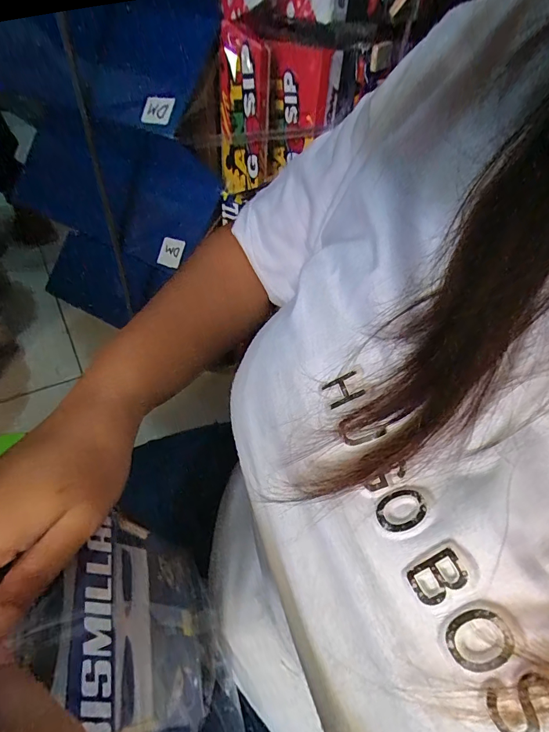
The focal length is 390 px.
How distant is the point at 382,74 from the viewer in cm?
41.3

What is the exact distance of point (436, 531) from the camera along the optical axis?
0.135 metres

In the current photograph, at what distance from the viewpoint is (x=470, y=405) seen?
0.146m

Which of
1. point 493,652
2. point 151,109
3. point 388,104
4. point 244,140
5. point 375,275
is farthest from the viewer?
point 244,140

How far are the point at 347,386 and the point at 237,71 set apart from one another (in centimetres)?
37.4

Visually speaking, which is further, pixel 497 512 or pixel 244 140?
pixel 244 140

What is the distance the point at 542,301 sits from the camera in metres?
0.139

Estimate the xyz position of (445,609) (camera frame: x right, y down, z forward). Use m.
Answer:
(0.054, 0.077, 0.124)

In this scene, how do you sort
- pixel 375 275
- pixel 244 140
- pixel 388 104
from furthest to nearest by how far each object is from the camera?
pixel 244 140, pixel 388 104, pixel 375 275

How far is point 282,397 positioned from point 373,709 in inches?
4.66

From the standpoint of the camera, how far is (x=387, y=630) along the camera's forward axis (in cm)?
12.7

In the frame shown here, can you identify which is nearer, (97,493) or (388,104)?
(97,493)

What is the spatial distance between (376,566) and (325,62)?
0.449m

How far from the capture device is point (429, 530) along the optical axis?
137 millimetres

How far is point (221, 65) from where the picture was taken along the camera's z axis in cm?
38.5

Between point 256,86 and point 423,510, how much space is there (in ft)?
1.376

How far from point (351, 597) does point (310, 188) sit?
0.228 metres

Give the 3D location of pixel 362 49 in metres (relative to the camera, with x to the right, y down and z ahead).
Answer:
(0.088, -0.316, 0.393)

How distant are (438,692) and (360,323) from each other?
128 millimetres

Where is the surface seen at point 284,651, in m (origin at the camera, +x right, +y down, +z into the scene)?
(0.006, 0.164, 0.227)

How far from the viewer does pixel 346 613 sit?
0.144 metres

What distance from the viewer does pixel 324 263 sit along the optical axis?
20.2cm

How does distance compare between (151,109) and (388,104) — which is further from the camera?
(151,109)
